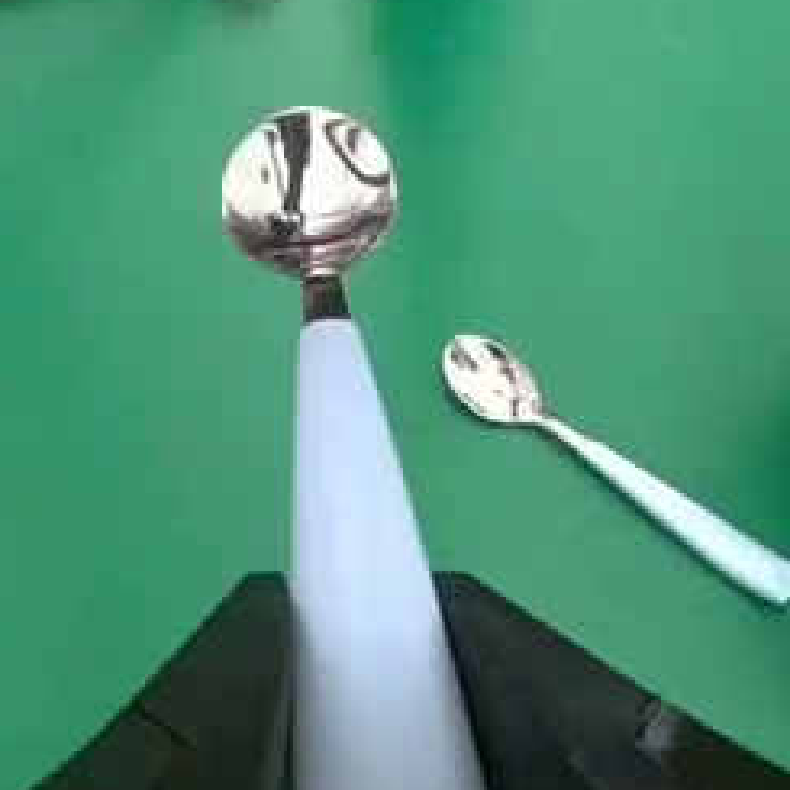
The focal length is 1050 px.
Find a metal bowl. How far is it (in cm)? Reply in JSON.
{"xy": [307, 188], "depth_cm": 18.0}
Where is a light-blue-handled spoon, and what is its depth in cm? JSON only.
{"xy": [327, 401], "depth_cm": 12.4}
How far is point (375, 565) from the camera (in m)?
0.099
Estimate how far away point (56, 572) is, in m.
0.415
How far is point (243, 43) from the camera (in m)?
0.553
